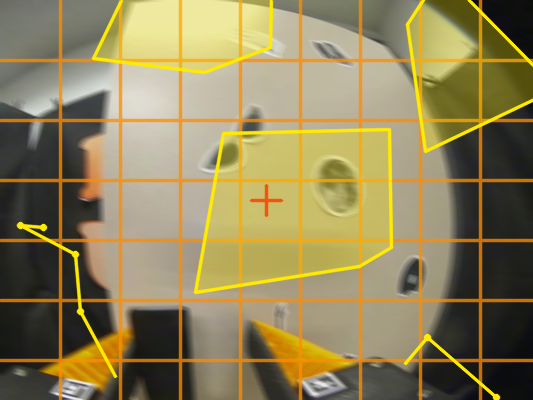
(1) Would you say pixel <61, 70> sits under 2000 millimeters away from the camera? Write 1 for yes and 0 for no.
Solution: 1
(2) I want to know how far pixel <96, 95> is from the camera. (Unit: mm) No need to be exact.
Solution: 752 millimeters
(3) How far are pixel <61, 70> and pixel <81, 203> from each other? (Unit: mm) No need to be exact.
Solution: 1138 millimeters
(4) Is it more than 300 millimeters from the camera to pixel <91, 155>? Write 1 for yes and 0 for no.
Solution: 1
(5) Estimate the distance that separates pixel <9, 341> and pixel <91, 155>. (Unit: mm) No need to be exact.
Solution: 910 millimeters
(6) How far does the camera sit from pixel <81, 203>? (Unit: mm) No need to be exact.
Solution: 679 millimeters
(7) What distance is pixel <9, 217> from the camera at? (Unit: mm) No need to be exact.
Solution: 542 millimeters
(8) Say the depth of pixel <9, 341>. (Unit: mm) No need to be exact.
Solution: 354 millimeters
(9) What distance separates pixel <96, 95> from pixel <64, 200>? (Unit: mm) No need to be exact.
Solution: 529 millimeters
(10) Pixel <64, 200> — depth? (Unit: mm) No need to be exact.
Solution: 675 millimeters
